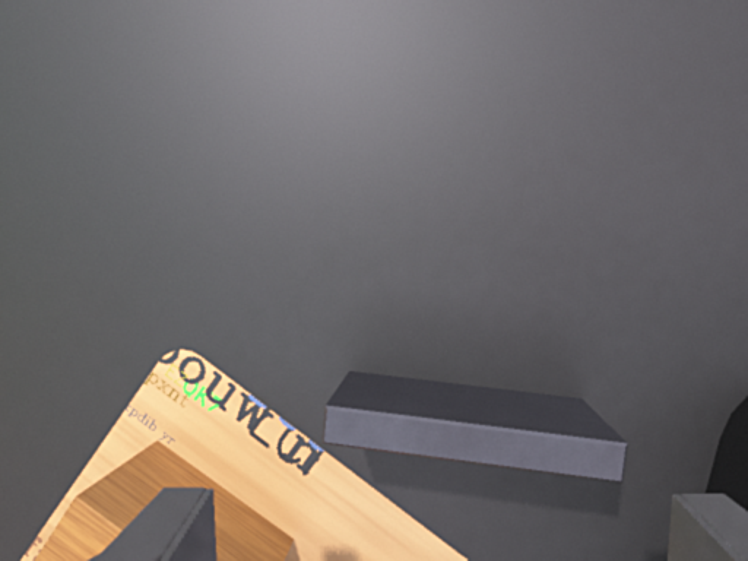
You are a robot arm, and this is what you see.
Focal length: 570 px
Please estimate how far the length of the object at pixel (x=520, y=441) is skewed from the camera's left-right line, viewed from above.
6°.
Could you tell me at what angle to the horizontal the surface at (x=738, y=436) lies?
90°.
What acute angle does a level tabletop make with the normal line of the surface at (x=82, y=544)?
90°.
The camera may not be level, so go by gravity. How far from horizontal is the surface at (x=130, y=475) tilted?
90°.
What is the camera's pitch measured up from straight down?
7°.
